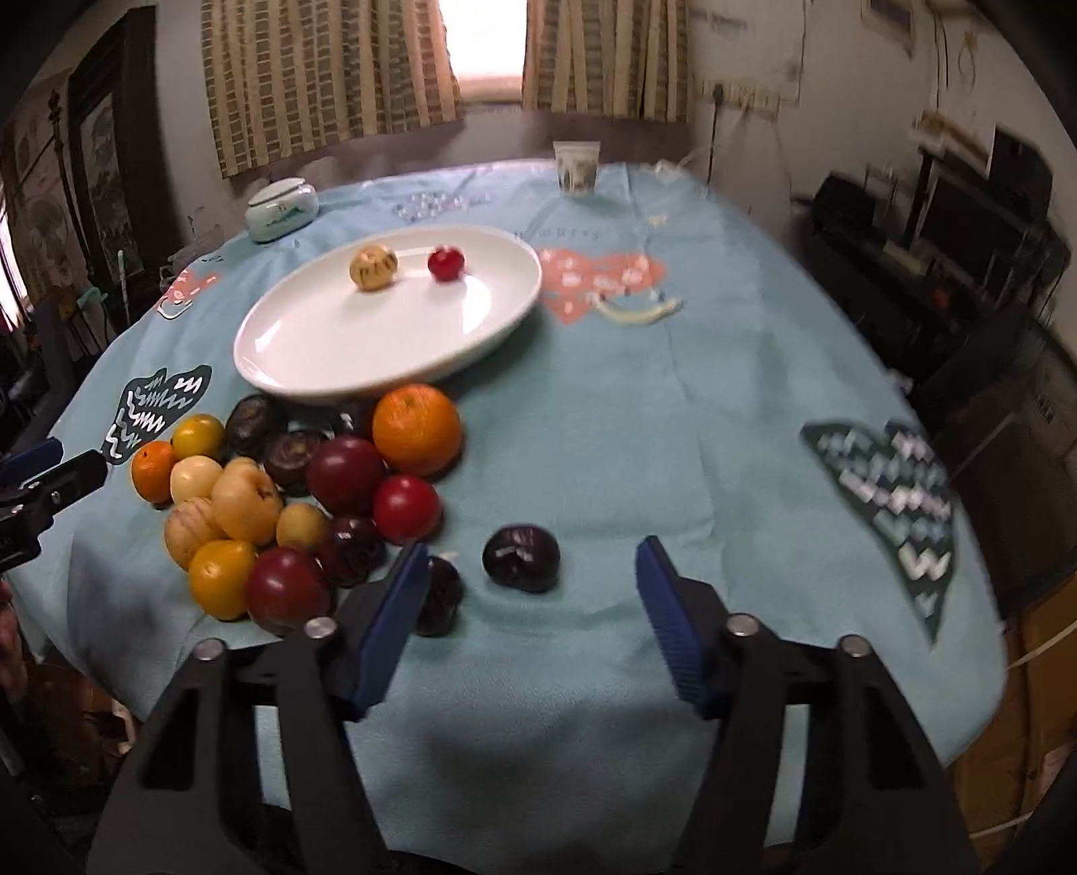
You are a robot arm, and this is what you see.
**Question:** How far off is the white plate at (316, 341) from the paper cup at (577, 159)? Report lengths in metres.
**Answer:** About 0.459 m

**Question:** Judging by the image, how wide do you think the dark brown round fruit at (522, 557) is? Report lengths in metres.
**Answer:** About 0.031 m

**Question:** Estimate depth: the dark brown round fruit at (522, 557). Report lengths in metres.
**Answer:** About 0.160 m

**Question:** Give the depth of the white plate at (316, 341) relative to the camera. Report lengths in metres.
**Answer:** About 0.299 m

